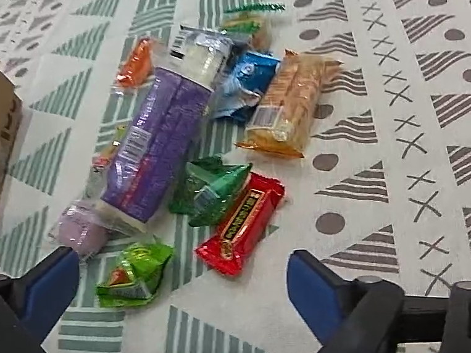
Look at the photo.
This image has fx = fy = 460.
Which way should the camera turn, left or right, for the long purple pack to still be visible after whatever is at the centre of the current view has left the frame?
left
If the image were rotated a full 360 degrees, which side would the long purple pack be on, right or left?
left
